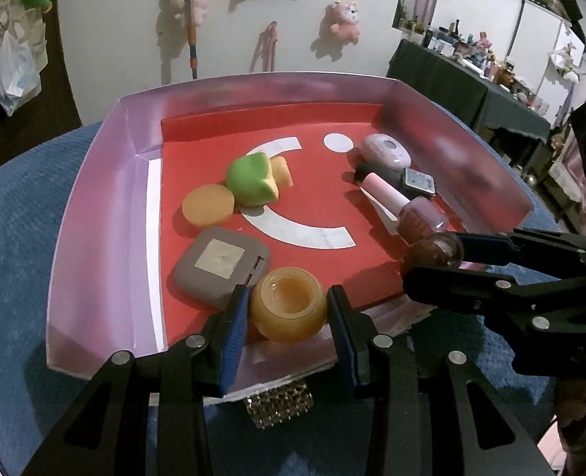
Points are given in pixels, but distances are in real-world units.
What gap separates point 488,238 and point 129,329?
22.7 centimetres

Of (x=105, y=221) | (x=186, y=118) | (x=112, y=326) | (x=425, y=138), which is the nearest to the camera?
(x=112, y=326)

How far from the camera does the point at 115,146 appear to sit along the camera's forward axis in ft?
0.526

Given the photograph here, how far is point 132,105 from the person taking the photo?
0.574 feet

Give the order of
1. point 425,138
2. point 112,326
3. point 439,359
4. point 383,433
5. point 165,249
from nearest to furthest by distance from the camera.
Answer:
point 383,433 < point 439,359 < point 112,326 < point 165,249 < point 425,138

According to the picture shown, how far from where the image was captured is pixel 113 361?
0.061 metres

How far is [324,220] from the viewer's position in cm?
19.4

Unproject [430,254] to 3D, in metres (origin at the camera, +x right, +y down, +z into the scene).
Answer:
(0.069, 0.009, 0.115)

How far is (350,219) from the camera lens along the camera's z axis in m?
0.199

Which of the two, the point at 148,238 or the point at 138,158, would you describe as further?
the point at 138,158

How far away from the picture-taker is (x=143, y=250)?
158mm

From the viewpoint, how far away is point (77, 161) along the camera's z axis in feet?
0.683

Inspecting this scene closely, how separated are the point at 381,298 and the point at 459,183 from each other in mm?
164

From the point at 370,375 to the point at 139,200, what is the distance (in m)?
0.204

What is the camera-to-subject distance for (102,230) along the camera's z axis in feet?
0.412

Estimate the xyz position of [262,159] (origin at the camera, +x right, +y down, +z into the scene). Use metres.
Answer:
(-0.021, -0.055, 0.173)

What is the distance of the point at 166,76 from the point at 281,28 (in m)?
0.619

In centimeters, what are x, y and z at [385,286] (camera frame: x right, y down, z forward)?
(6.4, 3.3, 16.5)

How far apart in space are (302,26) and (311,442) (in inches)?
56.49

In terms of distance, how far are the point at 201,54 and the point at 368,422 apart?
136.9 cm

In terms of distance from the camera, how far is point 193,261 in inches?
5.37

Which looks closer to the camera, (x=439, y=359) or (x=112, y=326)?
(x=439, y=359)
